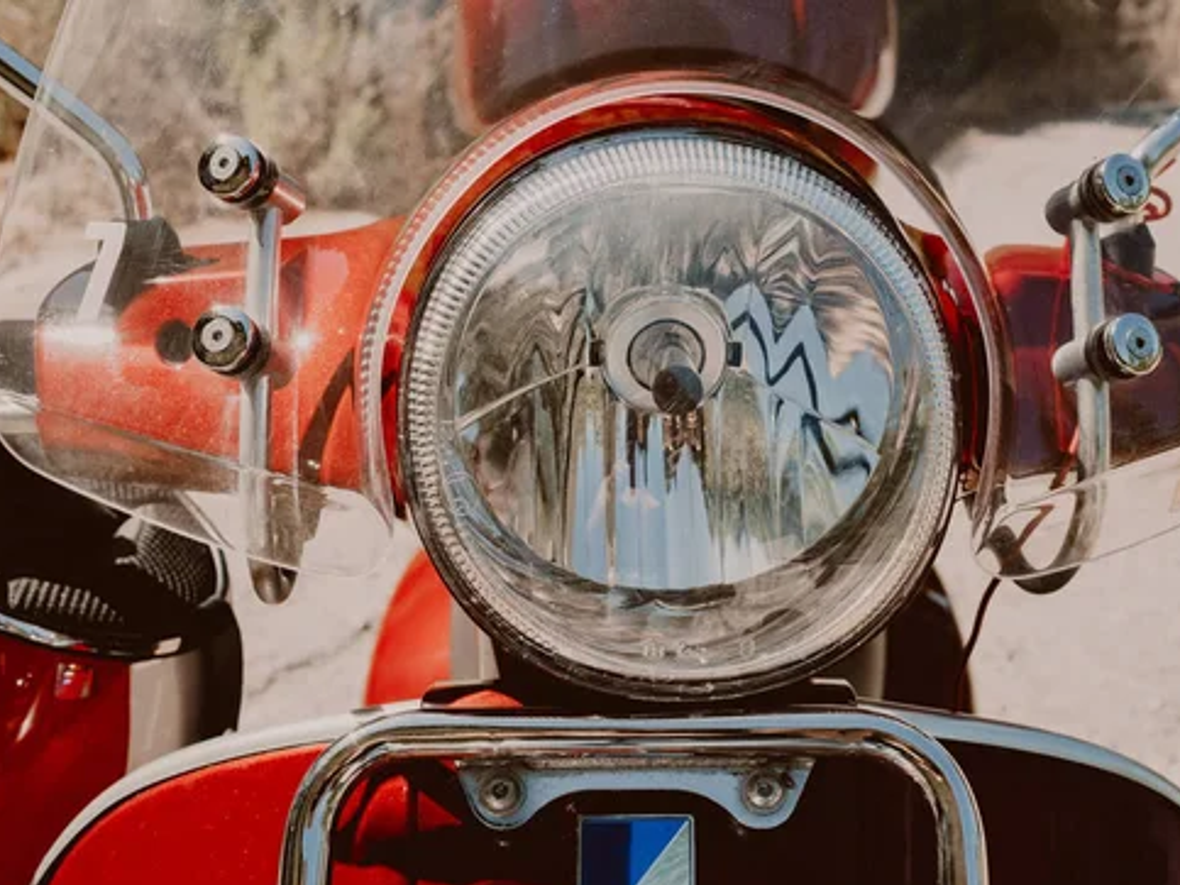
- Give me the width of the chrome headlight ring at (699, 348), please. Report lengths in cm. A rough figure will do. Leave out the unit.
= 17
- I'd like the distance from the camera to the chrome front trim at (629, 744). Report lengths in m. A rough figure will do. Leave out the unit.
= 0.63
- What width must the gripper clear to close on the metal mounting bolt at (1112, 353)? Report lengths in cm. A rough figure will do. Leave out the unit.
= 2
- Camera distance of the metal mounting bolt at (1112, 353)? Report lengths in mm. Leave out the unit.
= 633
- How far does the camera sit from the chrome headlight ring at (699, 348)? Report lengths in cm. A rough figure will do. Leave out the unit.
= 62
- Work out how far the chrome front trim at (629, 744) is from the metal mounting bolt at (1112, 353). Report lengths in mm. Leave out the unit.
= 188
